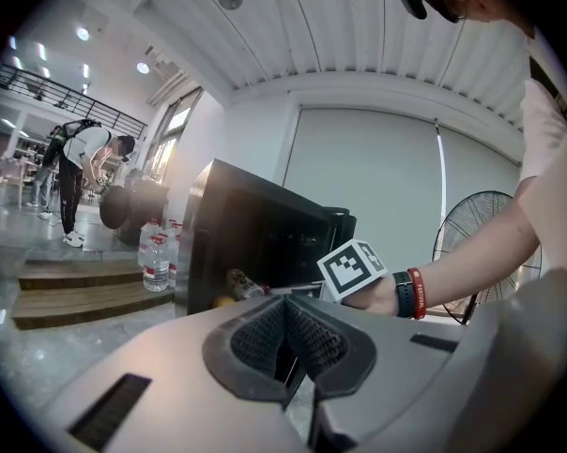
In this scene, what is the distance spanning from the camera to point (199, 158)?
2.07 meters

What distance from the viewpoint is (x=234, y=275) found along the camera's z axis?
0.54 m

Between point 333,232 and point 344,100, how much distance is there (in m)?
2.03

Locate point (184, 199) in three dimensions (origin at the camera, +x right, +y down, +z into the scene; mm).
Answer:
(-1700, -465, 2145)

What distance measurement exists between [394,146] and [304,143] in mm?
1091

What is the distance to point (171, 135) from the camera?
3.42 m

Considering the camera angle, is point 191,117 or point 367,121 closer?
point 367,121

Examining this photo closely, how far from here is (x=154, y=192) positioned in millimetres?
1638

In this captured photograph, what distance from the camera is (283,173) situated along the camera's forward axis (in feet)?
5.46

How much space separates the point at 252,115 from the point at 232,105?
2.205 feet

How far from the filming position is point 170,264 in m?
1.21

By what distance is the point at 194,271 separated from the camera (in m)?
0.20

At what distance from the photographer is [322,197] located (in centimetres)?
153.0

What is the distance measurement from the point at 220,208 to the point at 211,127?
9.127 ft

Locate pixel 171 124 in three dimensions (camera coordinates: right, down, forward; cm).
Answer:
(-397.7, -361.1, 360.5)

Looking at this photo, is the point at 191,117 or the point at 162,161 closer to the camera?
the point at 191,117

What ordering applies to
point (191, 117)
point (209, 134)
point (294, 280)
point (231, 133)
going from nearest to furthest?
point (294, 280) → point (231, 133) → point (209, 134) → point (191, 117)

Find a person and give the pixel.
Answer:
[79,171]
